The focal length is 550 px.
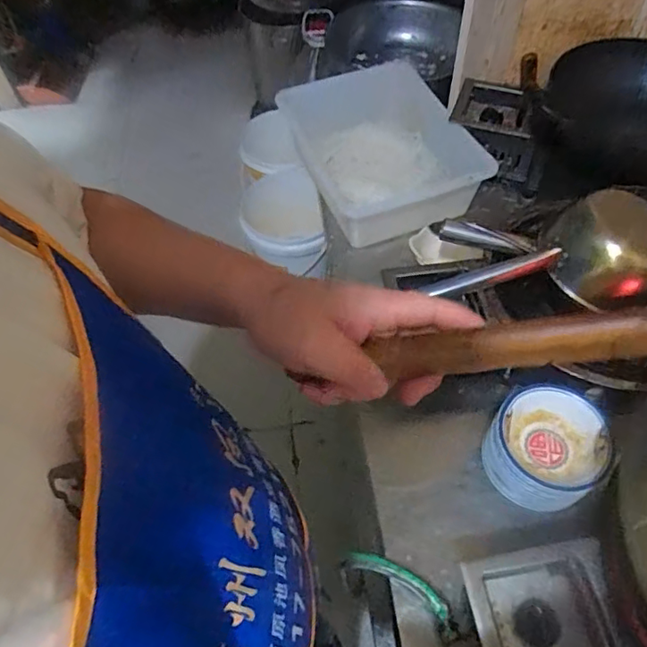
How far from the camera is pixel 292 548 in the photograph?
398mm

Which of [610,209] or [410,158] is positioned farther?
[410,158]

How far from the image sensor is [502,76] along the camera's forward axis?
1.018m

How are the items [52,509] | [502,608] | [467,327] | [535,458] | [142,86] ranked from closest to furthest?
[52,509] → [467,327] → [502,608] → [535,458] → [142,86]

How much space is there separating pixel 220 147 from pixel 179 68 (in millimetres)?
420

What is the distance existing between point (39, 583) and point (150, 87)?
249.9cm

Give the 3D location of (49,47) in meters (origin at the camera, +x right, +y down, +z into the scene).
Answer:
(-1.127, -1.134, 2.279)

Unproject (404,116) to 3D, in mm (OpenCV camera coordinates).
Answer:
(154, -395, 1058)

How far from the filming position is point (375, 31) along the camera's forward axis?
1.500 metres

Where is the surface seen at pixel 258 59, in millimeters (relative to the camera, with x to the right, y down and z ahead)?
(-247, -1008, 2114)

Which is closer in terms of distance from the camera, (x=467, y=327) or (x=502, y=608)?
(x=467, y=327)

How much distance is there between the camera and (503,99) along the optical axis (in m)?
1.008

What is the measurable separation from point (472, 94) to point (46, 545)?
1010mm

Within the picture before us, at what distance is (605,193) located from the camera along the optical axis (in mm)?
698

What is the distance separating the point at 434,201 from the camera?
0.875 meters

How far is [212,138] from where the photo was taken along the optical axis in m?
2.241

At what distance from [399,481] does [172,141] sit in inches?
79.72

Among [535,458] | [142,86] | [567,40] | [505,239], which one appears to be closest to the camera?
[535,458]

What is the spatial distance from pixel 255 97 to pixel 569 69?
55.97 inches

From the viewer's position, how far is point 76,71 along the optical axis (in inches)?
91.78

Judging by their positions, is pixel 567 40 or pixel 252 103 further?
pixel 252 103

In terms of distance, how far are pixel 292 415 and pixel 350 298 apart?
498 mm

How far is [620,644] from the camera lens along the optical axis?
512mm
